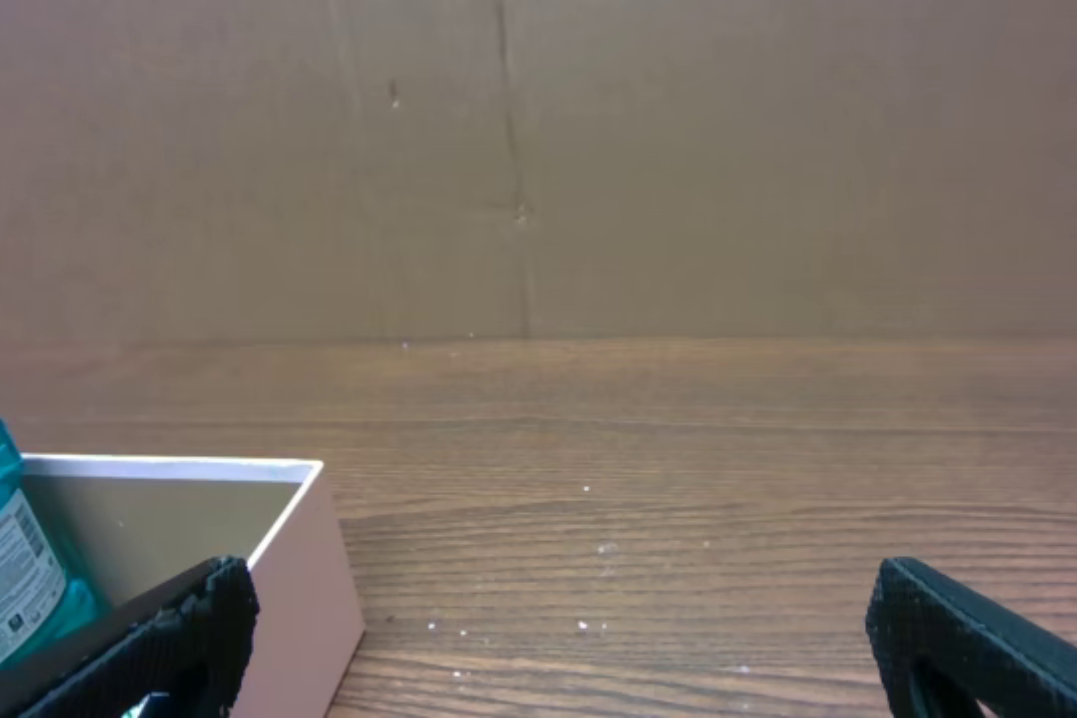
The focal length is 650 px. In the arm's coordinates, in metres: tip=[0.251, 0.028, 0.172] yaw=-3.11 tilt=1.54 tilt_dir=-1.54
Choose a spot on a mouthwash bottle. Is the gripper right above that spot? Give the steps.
Mouthwash bottle: at (6, 589)
Going straight down, the gripper lands: below the picture
Gap right in the picture ~ -0.239 m
Gap up in the picture ~ 0.128 m
Picture right, in the arm's axes = (cos(yaw), sin(yaw)) = (cos(-3.11), sin(-3.11)) = (-1.000, -0.032)
Picture up, in the arm's axes = (-sin(yaw), cos(yaw)) = (0.032, -1.000)
Move = gap right * picture right + gap up * picture up = -0.239 * (-1.000, -0.032) + 0.128 * (0.032, -1.000) = (0.243, -0.120) m
Target = tip + move = (0.251, 0.028) + (0.243, -0.120) = (0.494, -0.092) m
Distance to move = sqrt(0.243**2 + (-0.120)**2) = 0.271 m
Lined up (within 0.02 m)? 0.271 >= 0.02, so no
